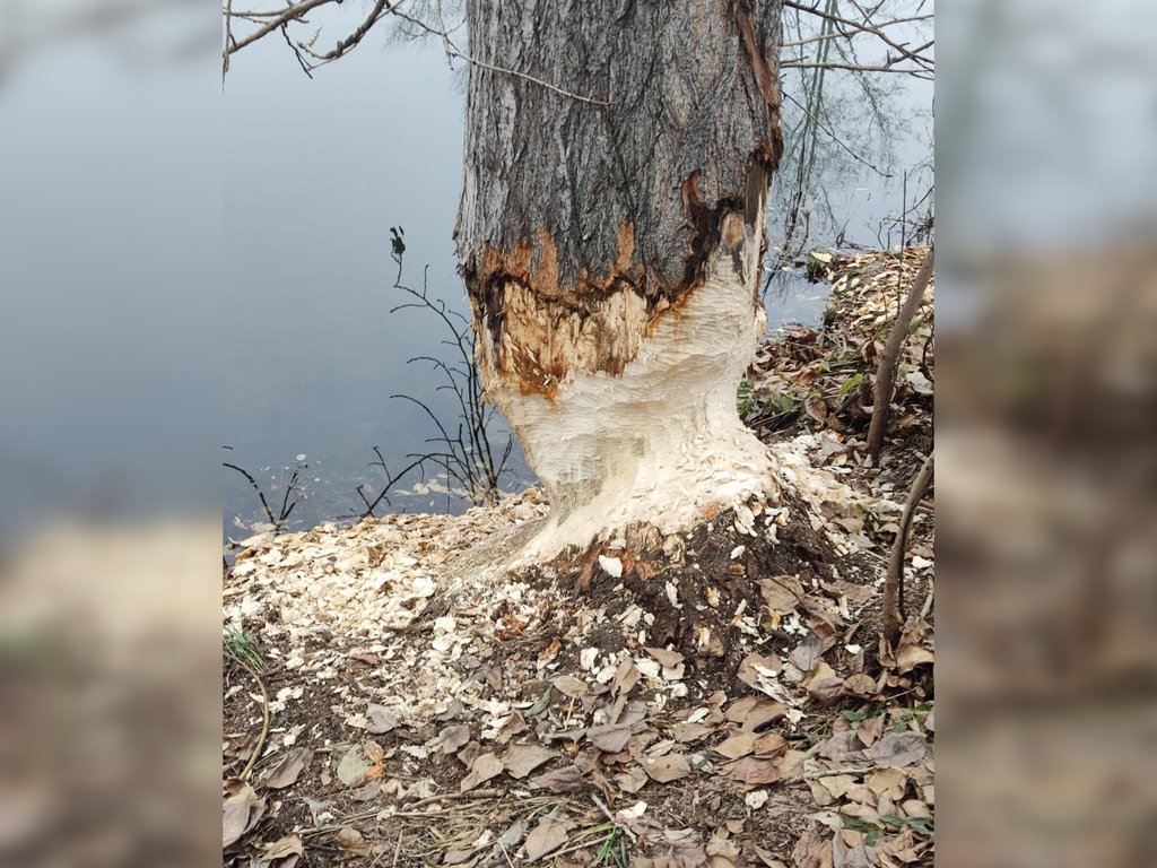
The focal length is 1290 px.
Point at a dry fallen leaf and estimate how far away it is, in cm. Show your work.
Location: (898, 749)
Opposite edges: (864, 755), (927, 744)
Apparent size = √((927 − 864)² + (755 − 744)²) = 64 px
Physical size ≈ 10.0 cm
Distance from the camera = focal length × physical size ÷ apparent size = 1290 × 10.0 ÷ 64 = 201.6 cm
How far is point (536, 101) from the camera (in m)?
2.362
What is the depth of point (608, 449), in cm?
261.8
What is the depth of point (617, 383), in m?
2.516
